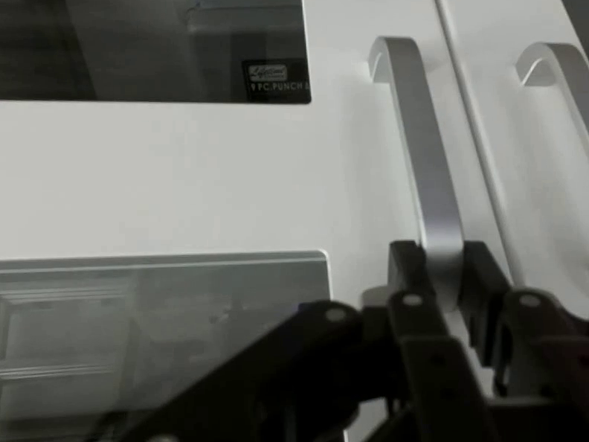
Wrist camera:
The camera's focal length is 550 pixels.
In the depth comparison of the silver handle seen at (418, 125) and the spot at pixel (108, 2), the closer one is the silver handle seen at (418, 125).
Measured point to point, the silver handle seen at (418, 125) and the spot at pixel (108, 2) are 32.7 cm apart.
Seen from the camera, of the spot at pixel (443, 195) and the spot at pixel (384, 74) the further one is the spot at pixel (384, 74).
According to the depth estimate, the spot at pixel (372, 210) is 19.8 cm from the camera.
